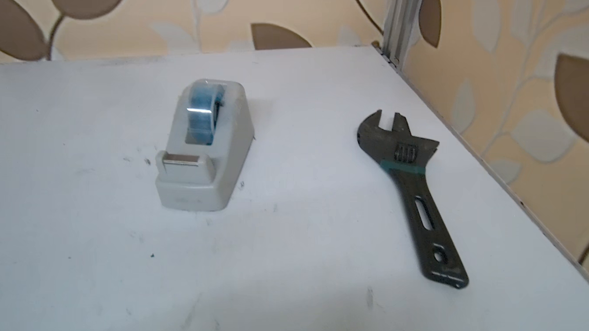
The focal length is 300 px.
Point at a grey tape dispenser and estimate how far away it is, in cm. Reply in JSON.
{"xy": [204, 147], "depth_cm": 25.3}
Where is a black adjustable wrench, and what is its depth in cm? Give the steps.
Position in the image: (416, 187)
Endpoints: (391, 128), (467, 284)
Span in the image = sqrt((467 - 391)^2 + (284 - 128)^2) = 174 px
True span ≈ 16.1 cm
Depth = focal length * true span / span in the image = 300 * 16.1 / 174 = 27.8 cm
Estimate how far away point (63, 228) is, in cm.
22.9
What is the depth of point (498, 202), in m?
0.30
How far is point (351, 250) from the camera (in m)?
0.24
